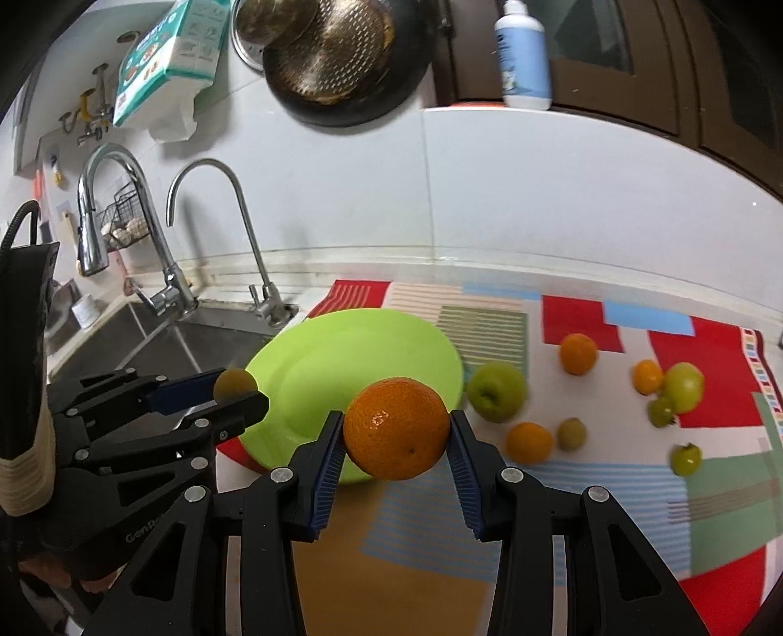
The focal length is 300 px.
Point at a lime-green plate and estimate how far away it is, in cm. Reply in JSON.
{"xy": [311, 372], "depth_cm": 30.3}
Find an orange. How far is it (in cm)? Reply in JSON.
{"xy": [395, 424], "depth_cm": 9.8}
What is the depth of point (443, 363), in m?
0.276
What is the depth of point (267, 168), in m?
0.382
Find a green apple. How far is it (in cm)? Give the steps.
Position in the image: (495, 389)
Opposite edges: (476, 411), (518, 369)
Size in the image = sqrt((518 - 476)**2 + (411 - 369)**2) = 59 px
Physical size ~ 4.6 cm
Distance = focal length * physical size / size in the image = 300 * 4.6 / 59 = 23.4 cm
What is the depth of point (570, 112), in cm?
25.8
